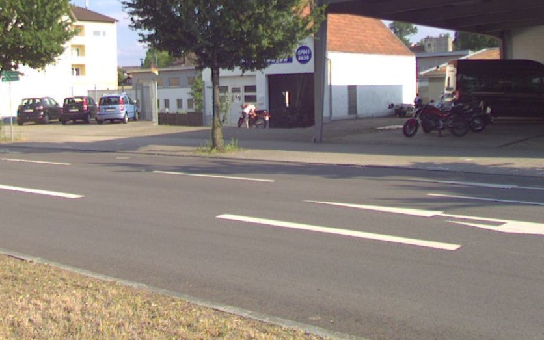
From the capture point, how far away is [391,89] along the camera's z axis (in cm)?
3828

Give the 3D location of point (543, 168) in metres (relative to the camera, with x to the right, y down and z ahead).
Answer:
(5.59, -0.09, 14.38)

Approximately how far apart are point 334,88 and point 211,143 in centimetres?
1148

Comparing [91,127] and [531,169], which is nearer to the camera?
[531,169]

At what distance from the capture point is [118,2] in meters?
20.1

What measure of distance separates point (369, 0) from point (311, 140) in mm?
5409

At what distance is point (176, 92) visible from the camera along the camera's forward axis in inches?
2548

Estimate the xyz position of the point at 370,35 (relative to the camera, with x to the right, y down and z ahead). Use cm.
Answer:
(581, -784, 3909)

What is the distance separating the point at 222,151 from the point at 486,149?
711cm

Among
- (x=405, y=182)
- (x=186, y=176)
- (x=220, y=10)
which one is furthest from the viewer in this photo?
(x=220, y=10)

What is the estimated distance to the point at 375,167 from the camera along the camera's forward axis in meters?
15.0

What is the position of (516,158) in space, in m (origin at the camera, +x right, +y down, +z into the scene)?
(5.62, -0.30, 15.97)

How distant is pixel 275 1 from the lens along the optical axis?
17.3 metres

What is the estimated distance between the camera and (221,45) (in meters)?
18.2

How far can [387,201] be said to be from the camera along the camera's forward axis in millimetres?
10071

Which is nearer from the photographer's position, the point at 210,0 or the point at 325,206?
the point at 325,206

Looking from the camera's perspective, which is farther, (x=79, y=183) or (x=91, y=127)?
(x=91, y=127)

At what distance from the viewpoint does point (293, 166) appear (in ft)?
51.5

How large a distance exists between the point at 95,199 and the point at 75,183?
2.68 metres

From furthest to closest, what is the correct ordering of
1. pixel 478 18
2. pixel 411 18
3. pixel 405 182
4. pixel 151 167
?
pixel 478 18 > pixel 411 18 > pixel 151 167 > pixel 405 182

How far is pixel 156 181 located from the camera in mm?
12708

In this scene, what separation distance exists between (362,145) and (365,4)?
5.90 meters

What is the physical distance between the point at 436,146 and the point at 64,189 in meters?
11.5
